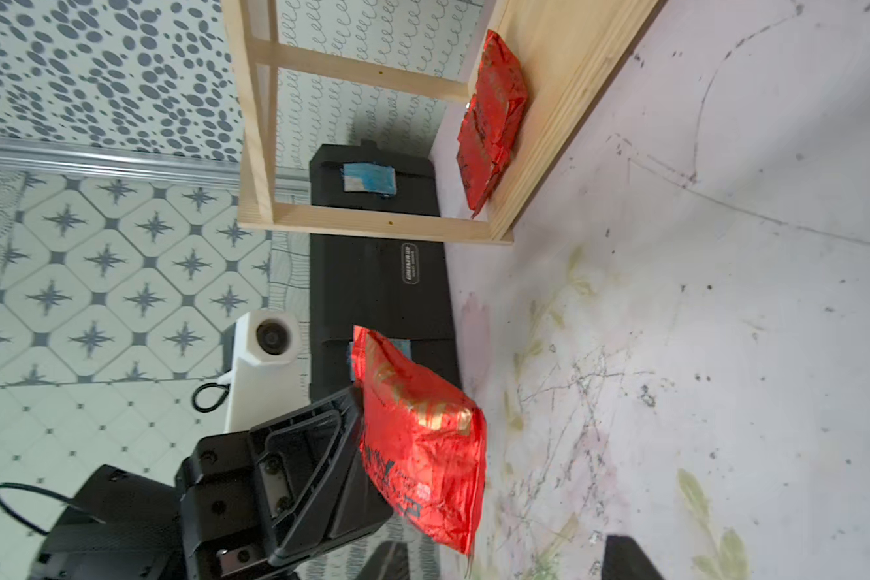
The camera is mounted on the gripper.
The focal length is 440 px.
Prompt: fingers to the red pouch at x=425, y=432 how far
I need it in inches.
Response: Around 2.6 inches.

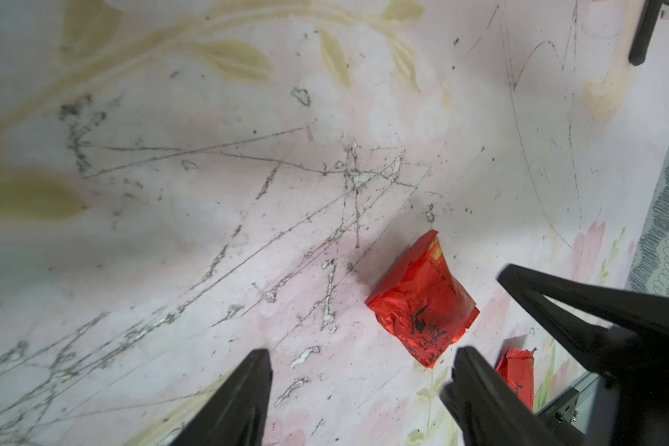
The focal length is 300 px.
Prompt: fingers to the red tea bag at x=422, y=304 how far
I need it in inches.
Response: Around 3.0 inches.

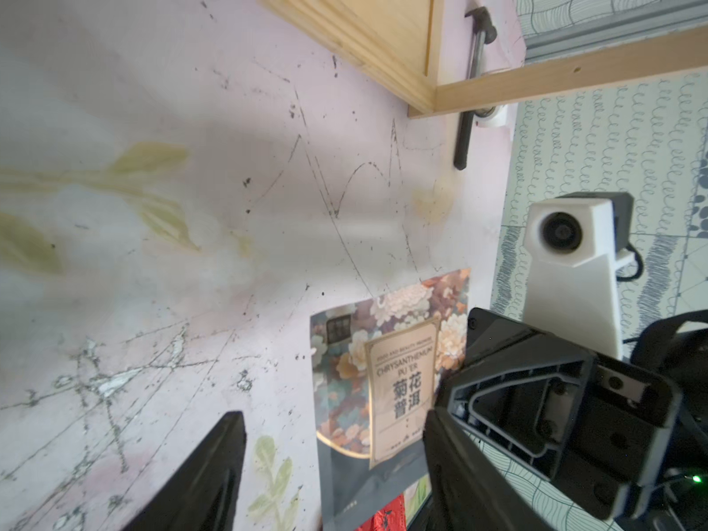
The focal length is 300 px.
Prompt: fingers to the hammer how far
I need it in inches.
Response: Around 16.7 inches.

